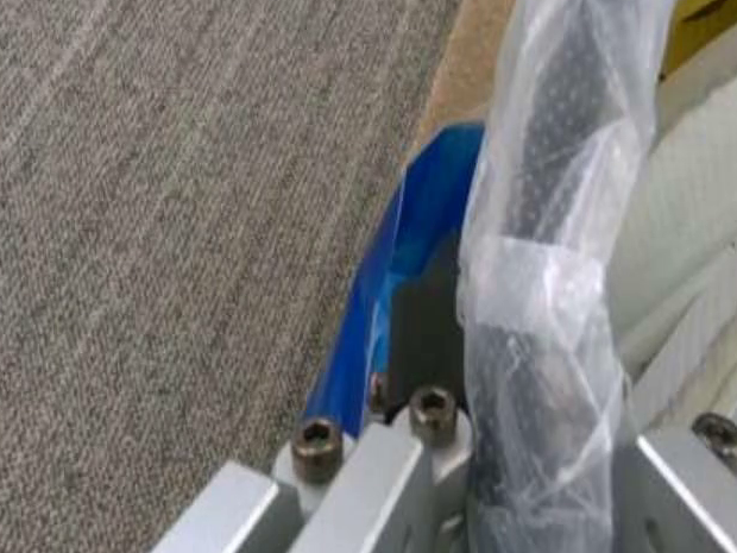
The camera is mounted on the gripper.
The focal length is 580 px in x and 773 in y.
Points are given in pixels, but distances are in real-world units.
What is the Euclidean distance between point (83, 13) and point (395, 6)? Answer in a sentence.
Answer:
Measured in 3D, the distance from point (83, 13) to point (395, 6) is 10.3in.
How far apart are point (12, 125) and point (385, 2) in real space, point to point? Answer in a sentence.
Answer:
The direct distance between point (12, 125) and point (385, 2) works out to 12.3in.
Tell me the distance from the viewpoint to point (395, 6). Answer in a sentence.
Answer:
Point (395, 6) lies at roughly 21.3in from the camera.
